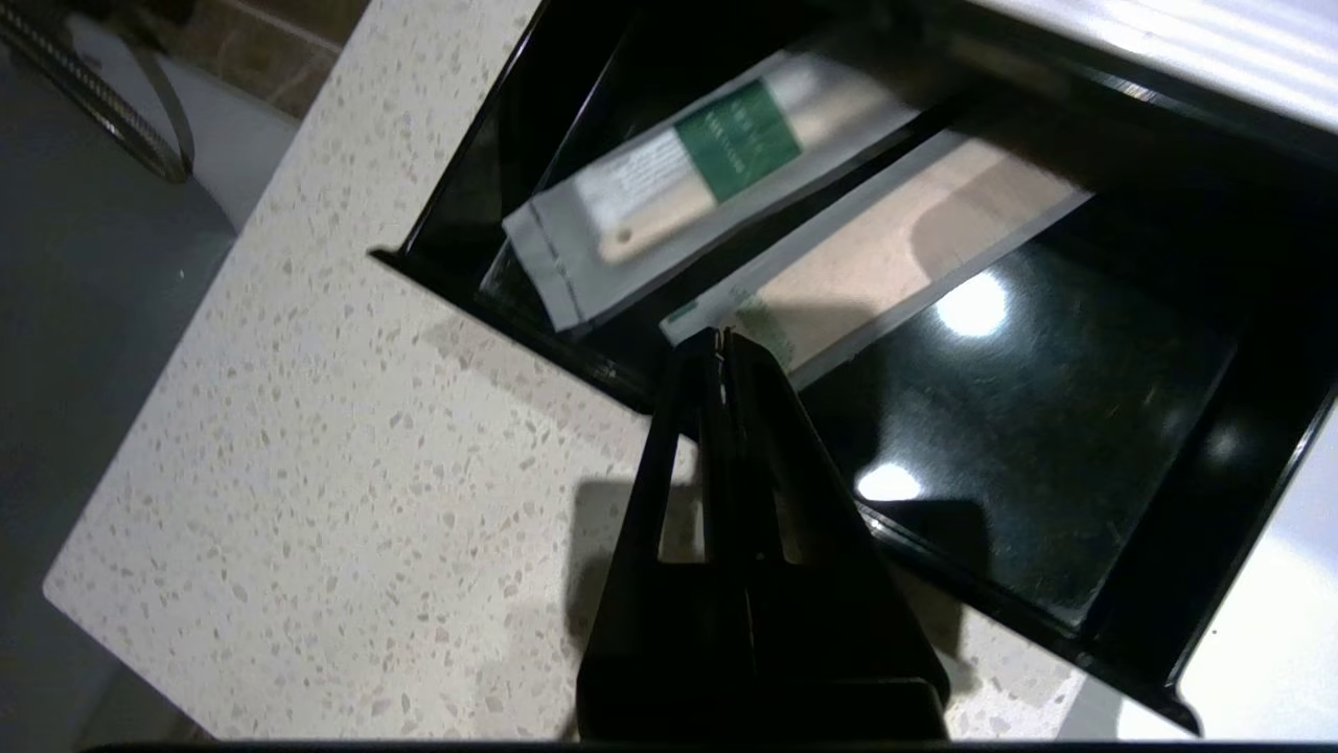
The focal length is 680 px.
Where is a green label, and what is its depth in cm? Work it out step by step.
Pixel: (740, 140)
Endpoints: (694, 165), (783, 115)
Apparent size = sqrt((783 - 694)^2 + (165 - 115)^2) = 102 px
Actual size ≈ 2.8 cm
Depth = focal length * actual size / apparent size = 680 * 2.8 / 102 = 18.7 cm
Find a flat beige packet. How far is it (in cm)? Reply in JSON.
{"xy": [900, 252], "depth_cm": 18.4}
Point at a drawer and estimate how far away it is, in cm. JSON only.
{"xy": [1045, 417], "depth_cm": 18.7}
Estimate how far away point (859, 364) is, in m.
0.199
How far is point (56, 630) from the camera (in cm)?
51.8
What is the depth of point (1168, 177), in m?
0.157
